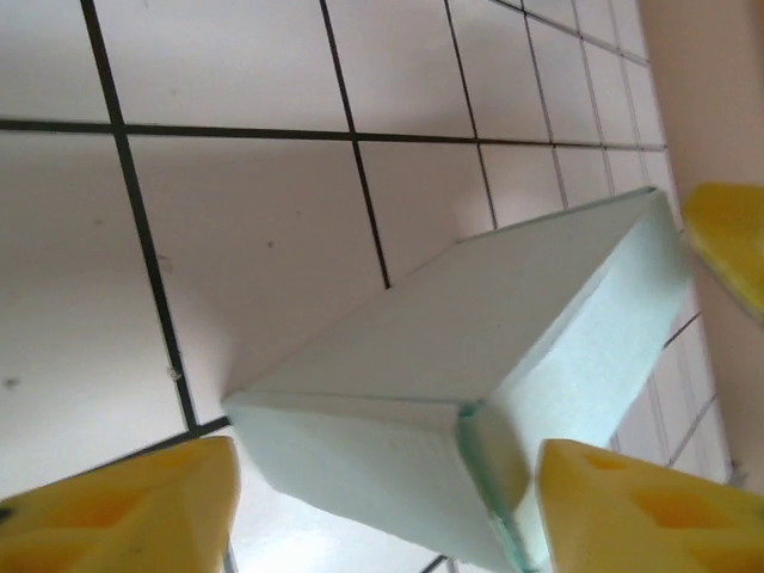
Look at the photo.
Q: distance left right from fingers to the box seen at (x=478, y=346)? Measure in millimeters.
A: The left/right displacement of the box seen at (x=478, y=346) relative to the tool tip is 23 mm to the right.
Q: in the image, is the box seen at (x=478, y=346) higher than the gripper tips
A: Yes.
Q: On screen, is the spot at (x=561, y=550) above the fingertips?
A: No.
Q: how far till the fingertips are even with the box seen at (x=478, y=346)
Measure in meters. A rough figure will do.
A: In the pointing direction, the distance still to close between the jaws and the box seen at (x=478, y=346) is 0.03 m.
